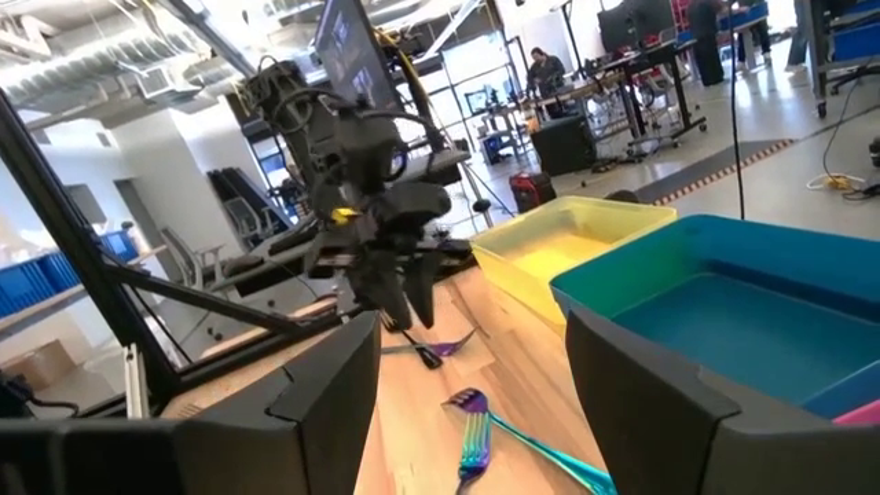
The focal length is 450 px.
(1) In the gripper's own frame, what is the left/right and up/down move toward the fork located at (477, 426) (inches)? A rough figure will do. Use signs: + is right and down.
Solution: [1, 9]
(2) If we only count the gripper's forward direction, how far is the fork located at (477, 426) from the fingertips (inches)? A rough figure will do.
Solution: 8
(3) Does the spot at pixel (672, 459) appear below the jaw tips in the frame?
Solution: yes
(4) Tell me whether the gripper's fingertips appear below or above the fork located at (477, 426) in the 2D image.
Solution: above
